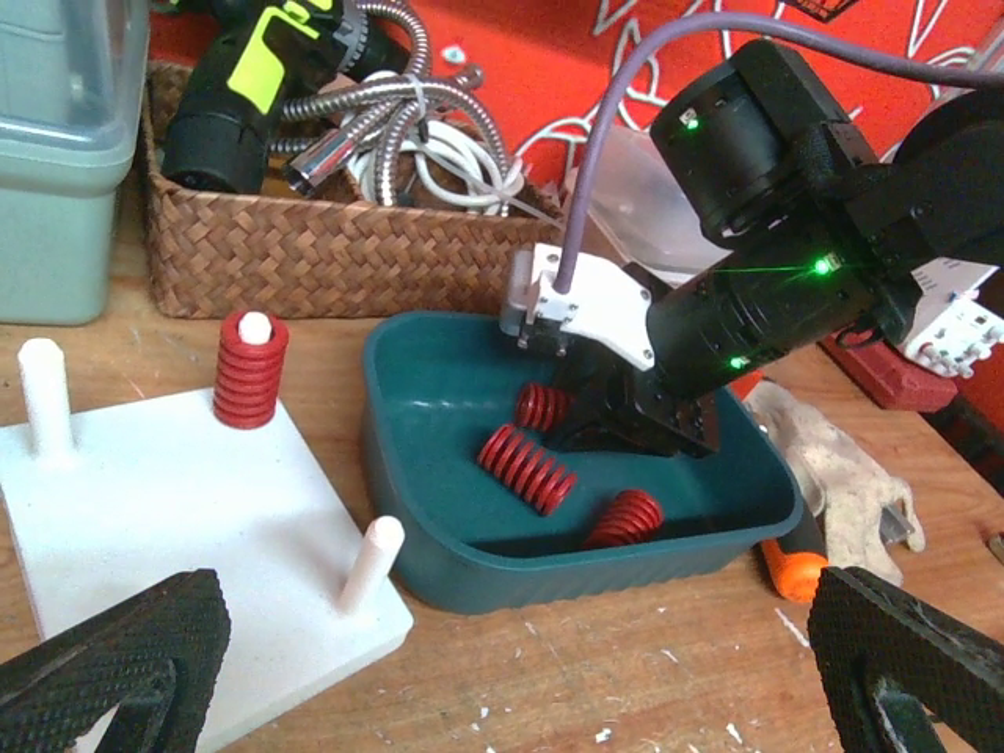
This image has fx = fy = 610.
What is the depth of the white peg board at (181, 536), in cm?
24.6
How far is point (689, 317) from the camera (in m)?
0.297
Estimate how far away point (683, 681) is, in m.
0.307
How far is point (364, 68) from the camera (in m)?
0.442
